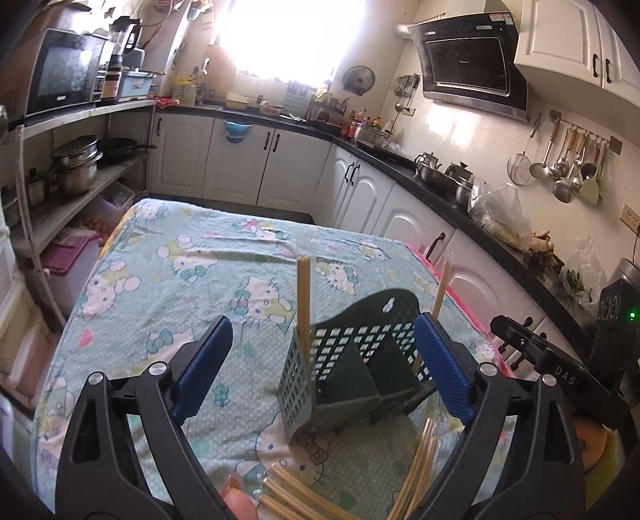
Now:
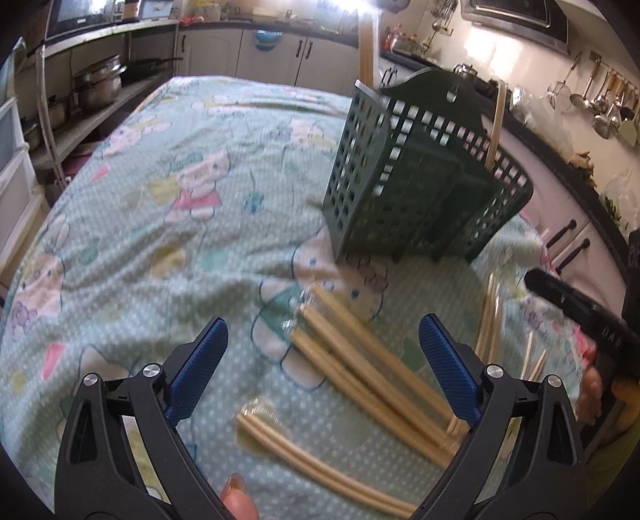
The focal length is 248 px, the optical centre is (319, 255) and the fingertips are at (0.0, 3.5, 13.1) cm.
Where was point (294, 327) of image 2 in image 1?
[261, 493]
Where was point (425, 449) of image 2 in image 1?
out of view
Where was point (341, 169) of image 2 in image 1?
[289, 378]
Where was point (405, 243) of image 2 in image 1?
[344, 424]
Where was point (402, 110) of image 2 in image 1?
[338, 333]
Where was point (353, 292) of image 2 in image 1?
[301, 466]
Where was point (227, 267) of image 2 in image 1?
[209, 453]
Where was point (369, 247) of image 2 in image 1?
[313, 432]
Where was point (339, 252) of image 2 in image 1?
[289, 440]
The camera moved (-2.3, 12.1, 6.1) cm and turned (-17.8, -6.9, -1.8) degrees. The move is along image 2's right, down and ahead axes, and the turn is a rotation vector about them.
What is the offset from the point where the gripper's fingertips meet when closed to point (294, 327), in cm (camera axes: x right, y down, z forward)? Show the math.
Same point in image 1: (261, 493)
Lens distortion: too large to triangulate
Estimated depth: about 15.2 cm
Right of the camera: about -1.6 cm
Down from the camera: about 4.6 cm
Offset = (right, down, depth) - fingertips = (-1.6, 4.6, 15.2) - (0.0, 3.5, 13.1) = (-1.6, 1.1, 2.1) cm
Would the fingertips close on that exact spot? no
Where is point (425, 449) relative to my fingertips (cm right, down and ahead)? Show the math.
Same point in image 1: out of view, so can't triangulate
Estimated depth: about 11.4 cm
Right of the camera: about 6.9 cm
Down from the camera: about 12.8 cm
Offset = (right, down, depth) - fingertips = (6.9, 12.8, 11.4) - (0.0, 3.5, 13.1) = (6.9, 9.3, -1.7) cm
Would the fingertips close on that exact spot? no
